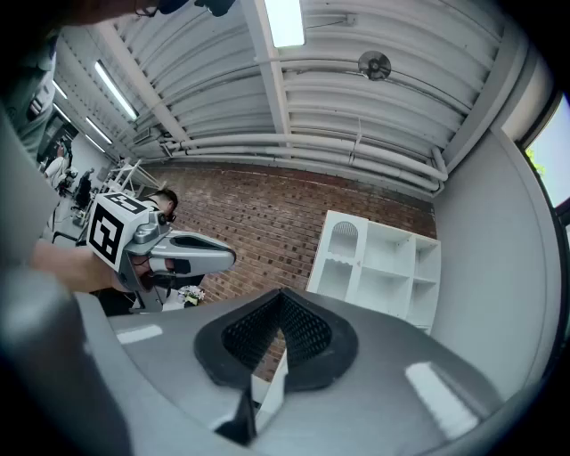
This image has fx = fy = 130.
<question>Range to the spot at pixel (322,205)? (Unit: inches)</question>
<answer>It's 50.9 inches away.</answer>
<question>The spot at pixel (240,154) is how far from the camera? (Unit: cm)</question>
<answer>I'd estimate 149.9 centimetres.</answer>
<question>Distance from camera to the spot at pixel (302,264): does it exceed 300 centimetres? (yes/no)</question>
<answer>no</answer>
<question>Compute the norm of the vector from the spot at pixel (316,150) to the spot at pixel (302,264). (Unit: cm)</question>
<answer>approx 106.1 centimetres</answer>
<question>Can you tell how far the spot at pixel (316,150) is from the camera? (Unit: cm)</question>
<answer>Around 118.8 centimetres.</answer>
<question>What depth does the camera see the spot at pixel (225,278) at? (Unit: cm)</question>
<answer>The camera is 118.4 centimetres from the spot at pixel (225,278).</answer>
